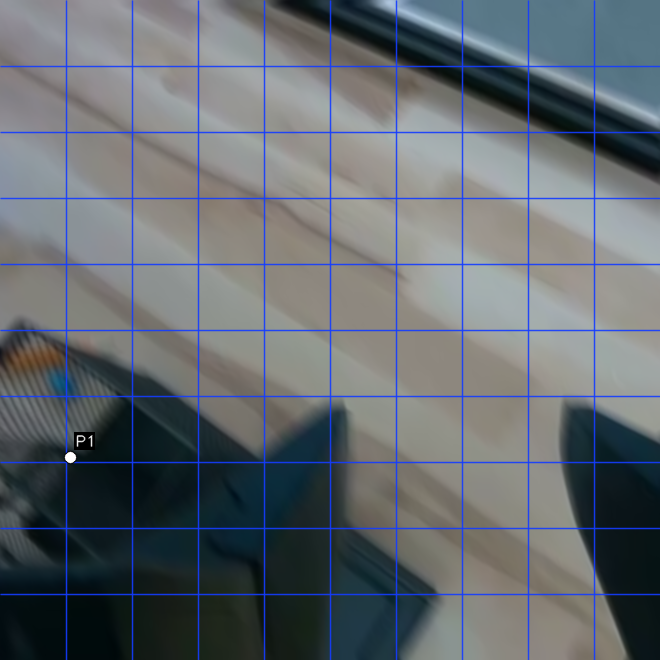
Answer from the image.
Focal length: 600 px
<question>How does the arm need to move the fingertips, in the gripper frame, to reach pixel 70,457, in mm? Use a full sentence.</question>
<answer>Using the gripper's own axes, the move from the fingertips to pixel 70,457 is 199 mm to the left, 125 mm down and 184 mm forward.</answer>
